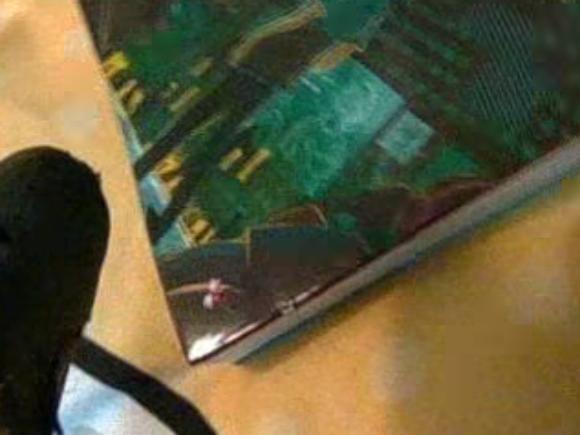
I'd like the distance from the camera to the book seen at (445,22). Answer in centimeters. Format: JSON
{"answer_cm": 13.0}
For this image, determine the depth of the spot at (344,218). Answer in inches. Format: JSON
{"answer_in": 5.2}
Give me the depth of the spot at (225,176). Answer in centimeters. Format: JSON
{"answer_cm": 14.8}
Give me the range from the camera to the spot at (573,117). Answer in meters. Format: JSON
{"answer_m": 0.114}
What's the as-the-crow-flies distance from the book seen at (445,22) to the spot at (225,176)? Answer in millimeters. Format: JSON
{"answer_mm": 52}
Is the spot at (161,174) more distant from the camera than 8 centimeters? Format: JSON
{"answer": true}
